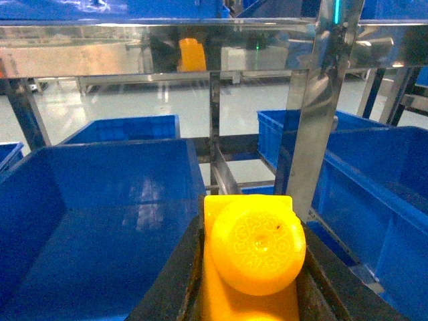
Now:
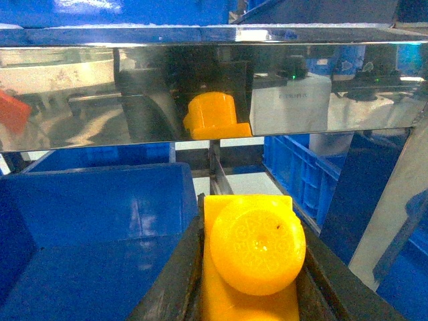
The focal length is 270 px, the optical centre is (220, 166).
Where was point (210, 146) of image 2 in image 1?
[210, 134]
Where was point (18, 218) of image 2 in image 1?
[52, 182]
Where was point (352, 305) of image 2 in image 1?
on the gripper
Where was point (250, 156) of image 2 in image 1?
[246, 145]
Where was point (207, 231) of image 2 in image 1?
on the gripper
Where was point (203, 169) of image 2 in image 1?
[204, 156]
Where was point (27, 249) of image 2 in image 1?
[59, 209]
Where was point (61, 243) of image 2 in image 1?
[85, 206]
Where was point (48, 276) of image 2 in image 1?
[77, 229]
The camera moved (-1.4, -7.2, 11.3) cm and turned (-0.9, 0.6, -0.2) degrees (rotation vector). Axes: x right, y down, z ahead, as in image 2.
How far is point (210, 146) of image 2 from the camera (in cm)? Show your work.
Match in image 1: (210, 134)
Lens distortion: small
Without the rotation = (210, 134) rotated by (0.9, -0.6, 0.2) degrees = (207, 130)
Shift in y = 130 - 146 = -16 px
Pixels from centre = 130 - 166 = -36 px
Depth = (focal length × move down - pixels from centre × move ahead) / shift = (270 × (-7.2) - (-36) × 11.3) / (-16) = (-1944 - (-406.8)) / (-16) = -1537.2 / (-16) = 96.1 cm
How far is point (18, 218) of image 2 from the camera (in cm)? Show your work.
Match in image 1: (52, 182)
Lens distortion: small
Without the rotation = (52, 182) rotated by (0.9, -0.6, 0.2) degrees = (48, 177)
Shift in y = 177 - 218 = -41 px
Pixels from centre = 177 - 166 = 11 px
Depth = (focal length × move down - pixels from centre × move ahead) / shift = (270 × (-7.2) - 11 × 11.3) / (-41) = (-1944 - 124.3) / (-41) = -2068.3 / (-41) = 50.4 cm
